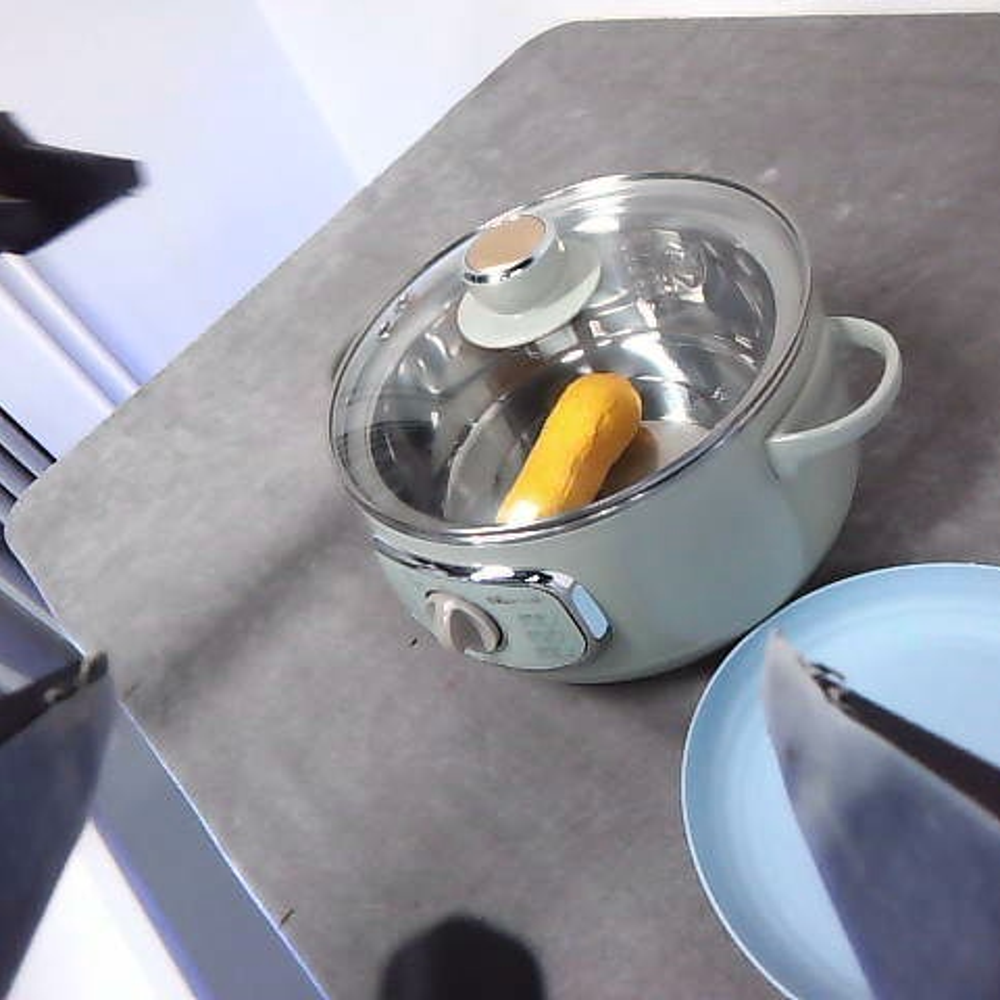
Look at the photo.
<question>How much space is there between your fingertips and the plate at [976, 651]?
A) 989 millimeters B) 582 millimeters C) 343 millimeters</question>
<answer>C) 343 millimeters</answer>
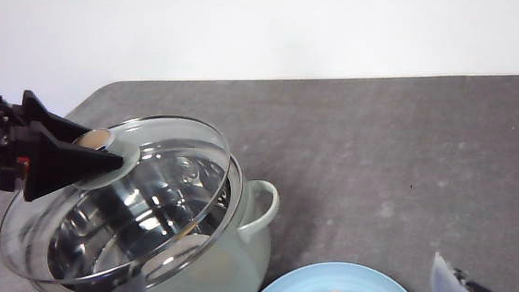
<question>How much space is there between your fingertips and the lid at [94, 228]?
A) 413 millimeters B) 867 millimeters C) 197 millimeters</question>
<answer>A) 413 millimeters</answer>
